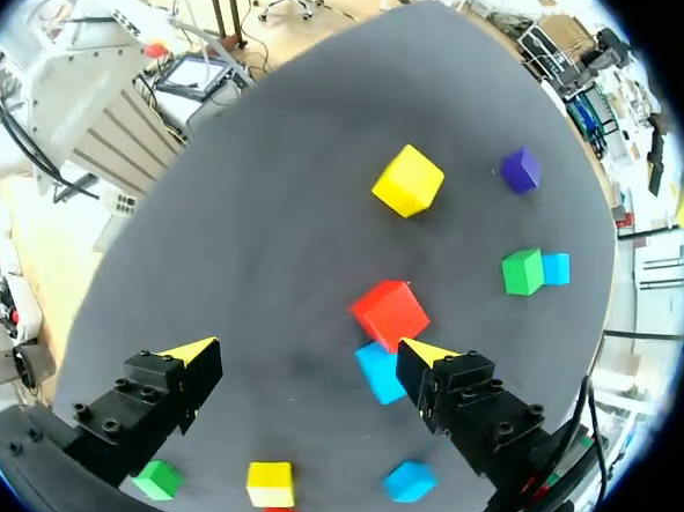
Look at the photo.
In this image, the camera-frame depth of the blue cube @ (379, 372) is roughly 12.2 centimeters.
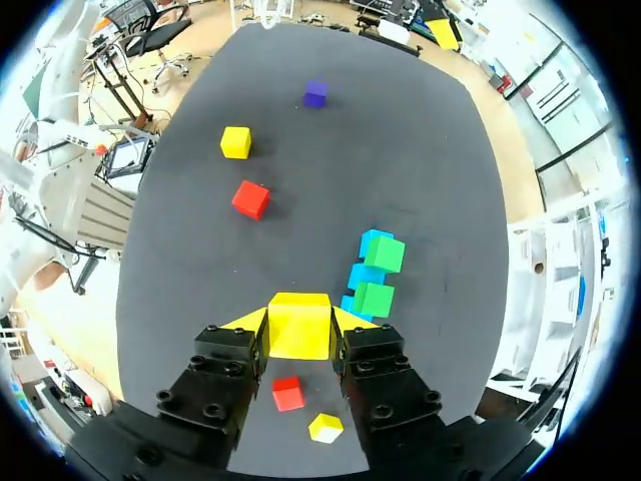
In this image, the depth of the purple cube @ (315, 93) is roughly 25.7 centimeters.
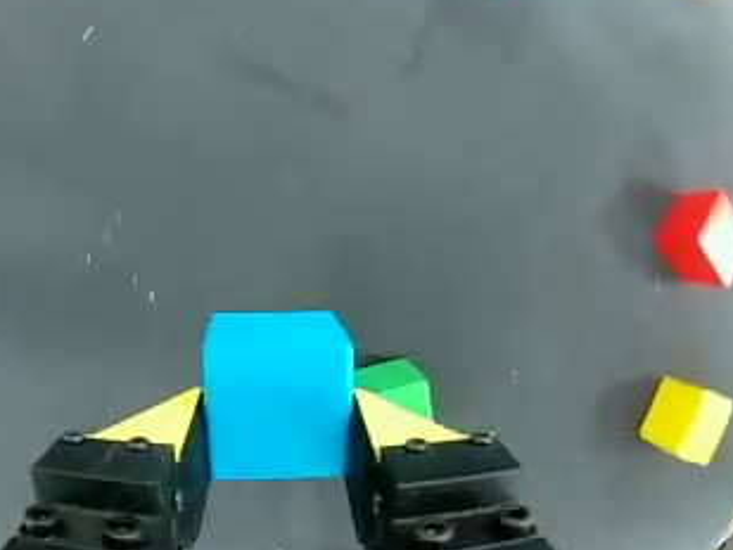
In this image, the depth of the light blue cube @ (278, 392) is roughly 10.2 centimeters.
